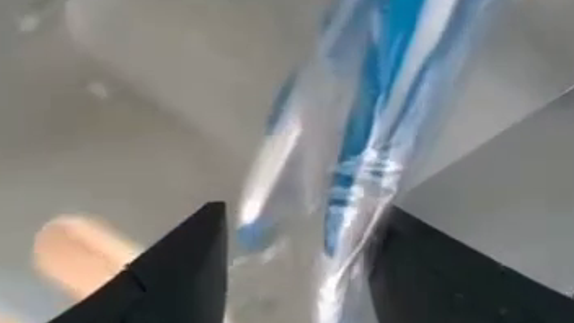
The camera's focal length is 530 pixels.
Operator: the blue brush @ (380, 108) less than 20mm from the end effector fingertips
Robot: No.
